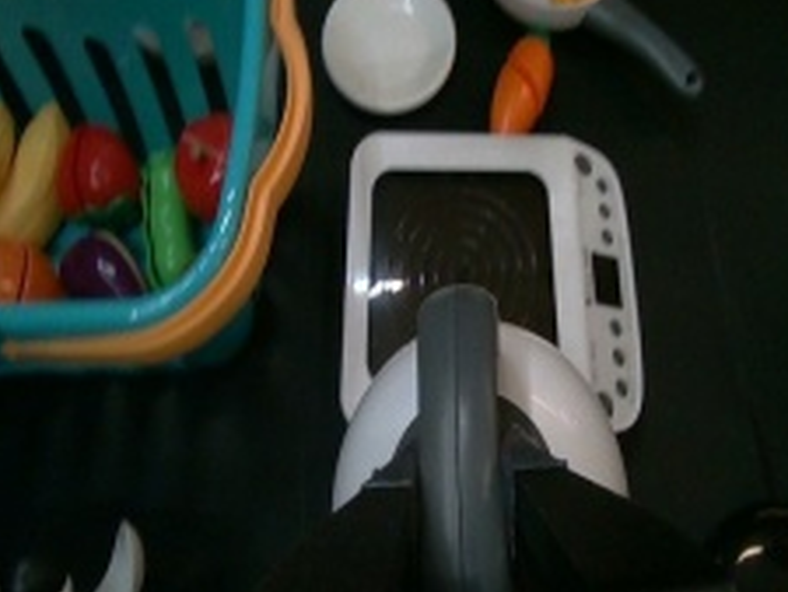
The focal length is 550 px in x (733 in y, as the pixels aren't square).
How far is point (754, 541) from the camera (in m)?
0.307
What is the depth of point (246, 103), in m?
0.251
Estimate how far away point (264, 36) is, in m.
0.265
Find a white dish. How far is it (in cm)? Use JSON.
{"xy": [394, 40], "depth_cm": 40.8}
